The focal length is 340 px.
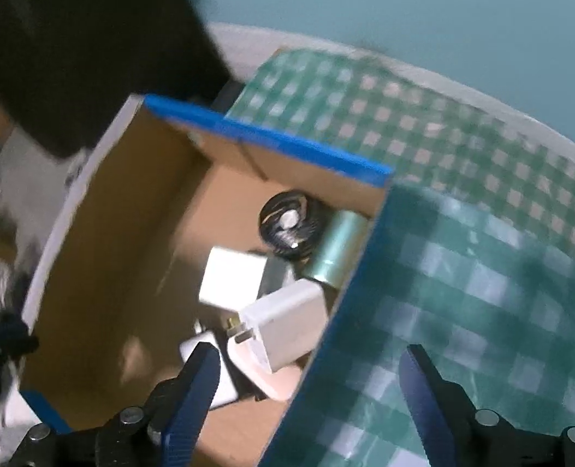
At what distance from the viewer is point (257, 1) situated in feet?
2.320

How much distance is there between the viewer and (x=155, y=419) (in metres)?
0.071

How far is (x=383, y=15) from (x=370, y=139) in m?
0.286

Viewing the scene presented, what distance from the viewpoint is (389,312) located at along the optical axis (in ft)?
0.908

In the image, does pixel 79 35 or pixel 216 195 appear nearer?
pixel 216 195

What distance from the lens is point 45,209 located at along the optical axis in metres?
1.422

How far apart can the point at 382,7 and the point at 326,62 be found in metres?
0.233

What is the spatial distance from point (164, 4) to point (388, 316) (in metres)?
0.932

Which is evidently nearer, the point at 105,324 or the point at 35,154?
the point at 105,324

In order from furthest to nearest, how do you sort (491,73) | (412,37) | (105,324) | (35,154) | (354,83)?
(35,154) → (354,83) → (412,37) → (491,73) → (105,324)

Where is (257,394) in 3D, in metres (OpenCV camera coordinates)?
(-0.027, 0.137, 0.265)

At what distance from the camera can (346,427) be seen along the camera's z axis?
255 millimetres

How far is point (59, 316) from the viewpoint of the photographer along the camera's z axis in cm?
25.8

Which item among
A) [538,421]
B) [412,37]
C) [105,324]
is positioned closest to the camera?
[538,421]

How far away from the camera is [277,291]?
0.246 m

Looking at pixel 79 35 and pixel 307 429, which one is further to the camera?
pixel 79 35

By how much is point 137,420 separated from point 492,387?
28.7 cm

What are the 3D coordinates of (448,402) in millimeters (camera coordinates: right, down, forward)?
(43, 45, 75)

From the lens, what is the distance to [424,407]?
0.083 m

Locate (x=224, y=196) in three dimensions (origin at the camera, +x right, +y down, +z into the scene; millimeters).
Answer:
(-66, -39, 345)

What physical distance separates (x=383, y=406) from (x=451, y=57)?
0.671m

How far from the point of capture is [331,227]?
0.896 feet

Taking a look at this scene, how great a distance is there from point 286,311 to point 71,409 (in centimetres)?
25.0
